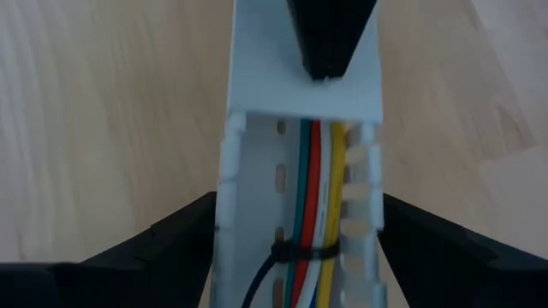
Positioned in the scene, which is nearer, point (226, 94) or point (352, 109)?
point (352, 109)

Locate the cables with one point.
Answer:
[317,171]

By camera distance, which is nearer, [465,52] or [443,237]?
[443,237]

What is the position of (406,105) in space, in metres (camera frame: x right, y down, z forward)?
(0.069, -0.027, 0.146)

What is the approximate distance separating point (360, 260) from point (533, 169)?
0.412 ft

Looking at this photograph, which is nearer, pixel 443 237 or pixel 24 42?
pixel 443 237

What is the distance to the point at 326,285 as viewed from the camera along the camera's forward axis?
102 mm

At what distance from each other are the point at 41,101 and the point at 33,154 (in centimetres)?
2.4

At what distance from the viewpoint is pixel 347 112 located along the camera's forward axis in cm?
9.6

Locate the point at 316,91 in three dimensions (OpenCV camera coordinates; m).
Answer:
(0.014, -0.022, 0.094)

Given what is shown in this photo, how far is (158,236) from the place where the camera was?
0.07 m

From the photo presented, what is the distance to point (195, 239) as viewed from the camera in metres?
0.08

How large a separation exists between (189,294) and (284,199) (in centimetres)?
4.6

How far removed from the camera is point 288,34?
97 mm

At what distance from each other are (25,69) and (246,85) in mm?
107

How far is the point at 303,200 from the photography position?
0.340 feet

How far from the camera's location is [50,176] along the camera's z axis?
114 millimetres

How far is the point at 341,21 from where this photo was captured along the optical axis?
3.09 inches
